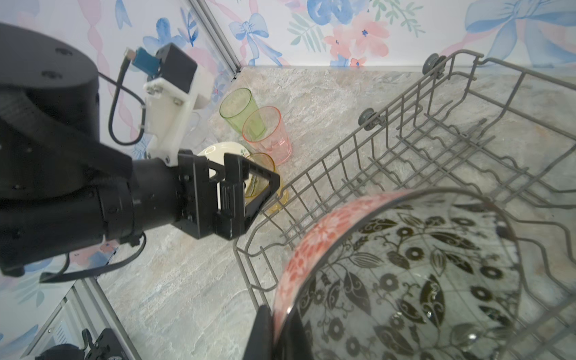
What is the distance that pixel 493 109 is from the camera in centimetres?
38.3

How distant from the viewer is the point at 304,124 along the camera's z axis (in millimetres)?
525

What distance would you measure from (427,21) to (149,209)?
1.731 ft

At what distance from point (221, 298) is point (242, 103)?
14.43 inches

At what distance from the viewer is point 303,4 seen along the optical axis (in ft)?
1.704

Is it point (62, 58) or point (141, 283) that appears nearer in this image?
point (62, 58)

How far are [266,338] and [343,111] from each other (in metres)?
0.484

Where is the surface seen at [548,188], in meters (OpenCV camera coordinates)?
(0.326, 0.011, 0.306)

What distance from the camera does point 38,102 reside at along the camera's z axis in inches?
3.55

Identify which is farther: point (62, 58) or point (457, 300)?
point (457, 300)

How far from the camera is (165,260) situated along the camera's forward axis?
0.488m

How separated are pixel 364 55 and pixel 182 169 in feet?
1.680

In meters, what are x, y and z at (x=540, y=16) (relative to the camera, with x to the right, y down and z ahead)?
(0.368, -0.222, 0.365)

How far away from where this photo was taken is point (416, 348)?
0.426ft

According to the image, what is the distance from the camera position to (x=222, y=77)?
783 millimetres

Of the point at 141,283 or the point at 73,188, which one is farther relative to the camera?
the point at 141,283

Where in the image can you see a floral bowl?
(391,284)

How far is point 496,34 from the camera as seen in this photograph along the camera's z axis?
0.403 meters
